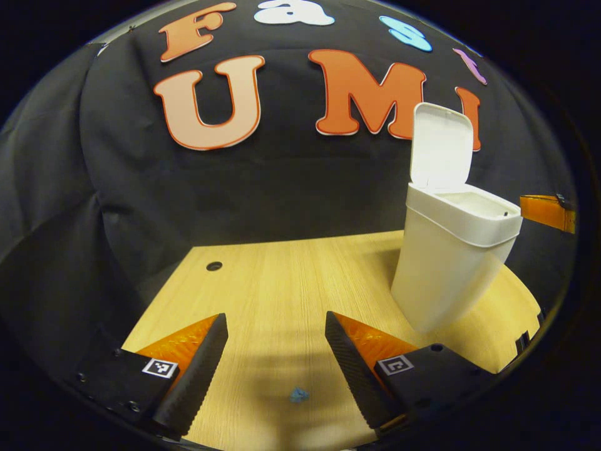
In this photo, of the spot at pixel x=134, y=342 and the spot at pixel x=281, y=129, the one closer to the camera is the spot at pixel x=134, y=342.
A straight line from the spot at pixel x=238, y=133 to the spot at pixel x=344, y=99 would be 281 mm long.
The spot at pixel x=337, y=133 appears at a camera distance of 445 mm.
The distance from the camera to the spot at pixel x=238, y=133 is 413 mm.
The actual distance between the spot at pixel x=362, y=115 and the spot at pixel x=134, y=342 is close to 775 mm.
